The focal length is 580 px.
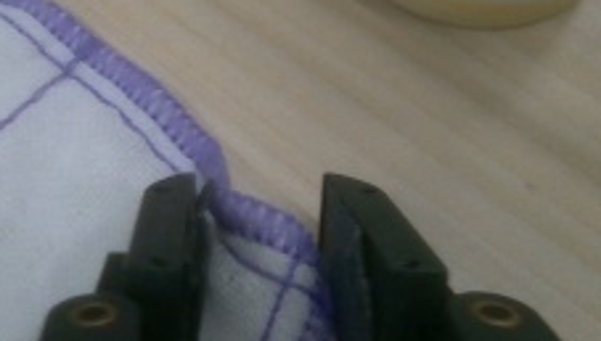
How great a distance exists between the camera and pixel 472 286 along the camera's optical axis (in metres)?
0.117

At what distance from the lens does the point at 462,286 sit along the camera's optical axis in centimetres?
11.7

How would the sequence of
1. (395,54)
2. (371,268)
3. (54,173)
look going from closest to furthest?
1. (371,268)
2. (54,173)
3. (395,54)

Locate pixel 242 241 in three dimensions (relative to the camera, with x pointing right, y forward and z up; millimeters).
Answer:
(-10, 95, -12)

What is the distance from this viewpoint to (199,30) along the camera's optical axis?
0.134 m

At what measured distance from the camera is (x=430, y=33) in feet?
0.458

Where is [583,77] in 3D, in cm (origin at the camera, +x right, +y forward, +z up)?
(6.2, 13.9, 2.0)

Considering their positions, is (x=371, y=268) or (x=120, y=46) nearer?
(x=371, y=268)

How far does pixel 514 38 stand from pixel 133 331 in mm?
113

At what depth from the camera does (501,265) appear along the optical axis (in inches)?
4.71

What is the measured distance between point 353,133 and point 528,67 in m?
0.043

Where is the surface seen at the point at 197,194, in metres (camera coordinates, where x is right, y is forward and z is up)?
(-0.017, 0.093, -0.004)

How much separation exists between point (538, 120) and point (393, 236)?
0.223 ft

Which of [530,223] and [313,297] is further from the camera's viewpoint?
[530,223]

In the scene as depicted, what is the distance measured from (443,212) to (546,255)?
21 millimetres

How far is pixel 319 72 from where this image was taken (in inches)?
5.22

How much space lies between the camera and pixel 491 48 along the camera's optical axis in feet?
0.458

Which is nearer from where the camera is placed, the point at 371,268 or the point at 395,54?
the point at 371,268

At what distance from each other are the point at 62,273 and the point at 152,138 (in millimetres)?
34

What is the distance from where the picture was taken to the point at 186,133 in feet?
0.397

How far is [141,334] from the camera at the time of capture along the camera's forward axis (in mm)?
71

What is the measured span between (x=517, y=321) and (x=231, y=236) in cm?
4.4

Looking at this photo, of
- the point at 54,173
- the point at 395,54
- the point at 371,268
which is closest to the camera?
the point at 371,268
